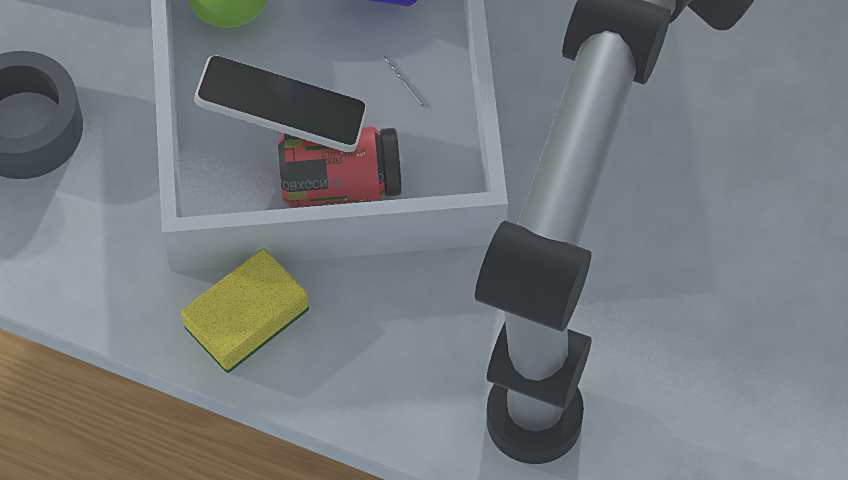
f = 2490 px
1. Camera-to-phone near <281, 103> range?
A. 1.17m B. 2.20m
B.
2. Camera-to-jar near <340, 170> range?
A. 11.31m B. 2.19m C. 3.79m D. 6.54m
B.
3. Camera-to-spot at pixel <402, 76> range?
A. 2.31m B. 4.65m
A.
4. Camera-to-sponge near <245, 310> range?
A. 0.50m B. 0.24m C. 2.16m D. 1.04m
C.
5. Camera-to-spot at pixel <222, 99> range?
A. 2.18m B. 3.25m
A.
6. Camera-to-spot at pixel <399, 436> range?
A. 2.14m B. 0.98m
A.
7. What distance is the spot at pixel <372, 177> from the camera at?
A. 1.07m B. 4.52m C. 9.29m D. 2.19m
D.
